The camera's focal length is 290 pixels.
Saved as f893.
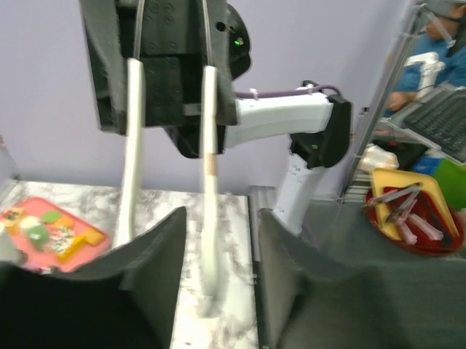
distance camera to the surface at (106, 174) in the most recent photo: 918 mm.
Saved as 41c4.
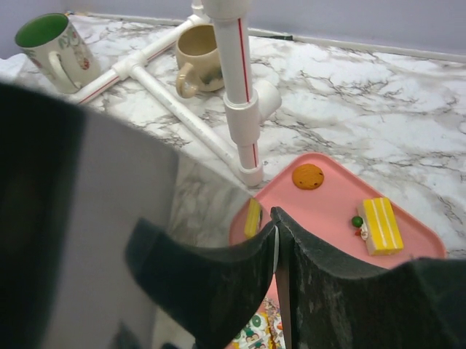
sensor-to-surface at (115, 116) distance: 535 mm.
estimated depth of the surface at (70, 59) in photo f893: 695 mm.
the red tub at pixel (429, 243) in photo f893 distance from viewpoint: 808 mm.
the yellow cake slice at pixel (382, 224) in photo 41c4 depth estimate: 337 mm.
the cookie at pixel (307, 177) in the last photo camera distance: 407 mm.
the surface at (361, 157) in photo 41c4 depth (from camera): 419 mm.
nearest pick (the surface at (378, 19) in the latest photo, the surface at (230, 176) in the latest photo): The surface at (230, 176) in the latest photo.
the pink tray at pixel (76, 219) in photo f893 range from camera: 776 mm.
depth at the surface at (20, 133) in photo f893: 819 mm.
